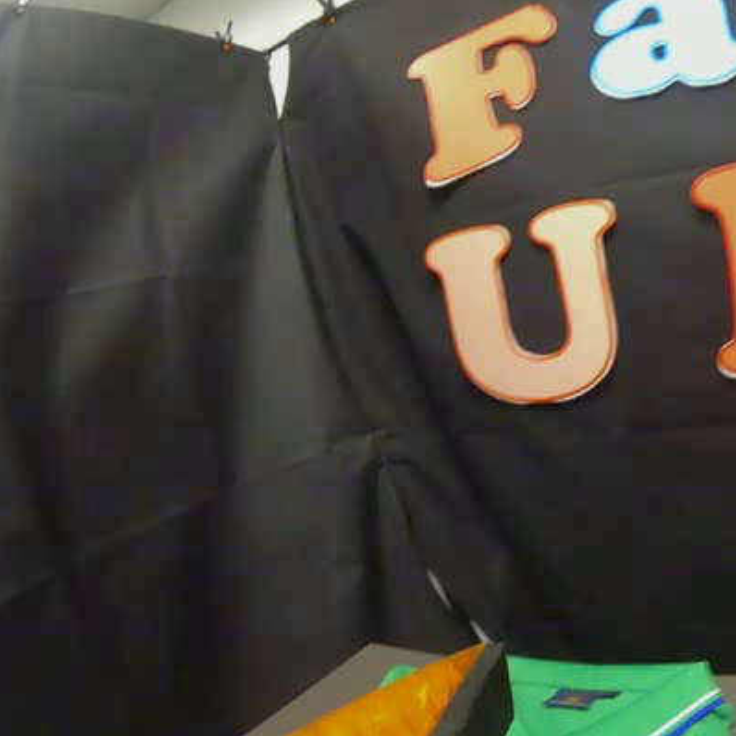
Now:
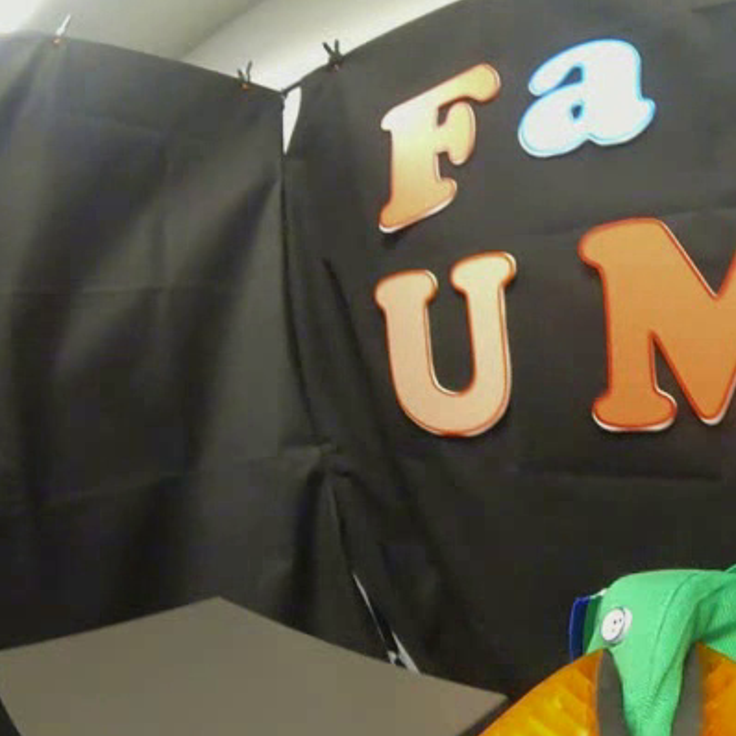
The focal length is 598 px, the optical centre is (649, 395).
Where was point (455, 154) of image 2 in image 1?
[514, 98]
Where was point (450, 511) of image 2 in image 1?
[529, 486]
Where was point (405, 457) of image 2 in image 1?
[470, 434]
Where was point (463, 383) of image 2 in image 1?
[553, 344]
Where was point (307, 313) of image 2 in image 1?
[334, 287]
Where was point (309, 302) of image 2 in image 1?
[334, 275]
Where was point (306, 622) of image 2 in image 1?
[385, 632]
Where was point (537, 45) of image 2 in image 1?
out of view
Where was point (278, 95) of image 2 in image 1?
[262, 55]
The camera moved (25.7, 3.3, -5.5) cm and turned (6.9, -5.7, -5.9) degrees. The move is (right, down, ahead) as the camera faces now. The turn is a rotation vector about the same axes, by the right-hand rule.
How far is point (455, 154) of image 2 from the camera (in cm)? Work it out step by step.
Same point in image 1: (514, 98)
Lens distortion: too large to triangulate
Estimated depth ≈ 94.2 cm
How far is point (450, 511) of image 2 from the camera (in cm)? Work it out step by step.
Same point in image 1: (529, 486)
Lens distortion: too large to triangulate
Estimated depth ≈ 99.3 cm
